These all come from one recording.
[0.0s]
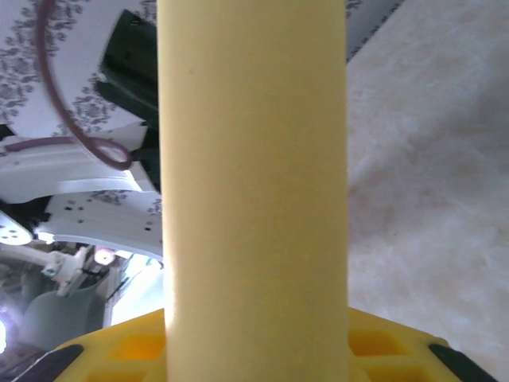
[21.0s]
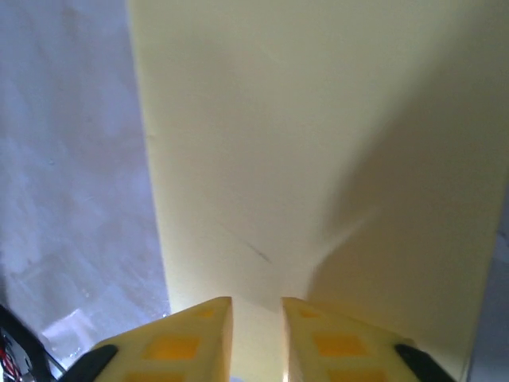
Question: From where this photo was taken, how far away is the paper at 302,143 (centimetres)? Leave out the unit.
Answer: 7.7

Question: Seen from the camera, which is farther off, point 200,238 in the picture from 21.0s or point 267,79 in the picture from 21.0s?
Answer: point 200,238 in the picture from 21.0s

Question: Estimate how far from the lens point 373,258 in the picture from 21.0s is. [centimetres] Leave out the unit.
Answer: 7.6

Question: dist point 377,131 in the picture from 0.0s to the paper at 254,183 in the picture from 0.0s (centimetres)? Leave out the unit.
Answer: 51.9

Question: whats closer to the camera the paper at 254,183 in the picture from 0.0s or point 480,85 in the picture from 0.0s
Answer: paper at 254,183 in the picture from 0.0s

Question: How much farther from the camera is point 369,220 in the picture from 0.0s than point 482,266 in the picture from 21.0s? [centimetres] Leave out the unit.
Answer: 38.5

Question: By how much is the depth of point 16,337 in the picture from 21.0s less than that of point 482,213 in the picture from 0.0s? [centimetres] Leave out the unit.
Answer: 6.7

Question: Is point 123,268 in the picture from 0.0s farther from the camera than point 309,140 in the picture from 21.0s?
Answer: Yep.

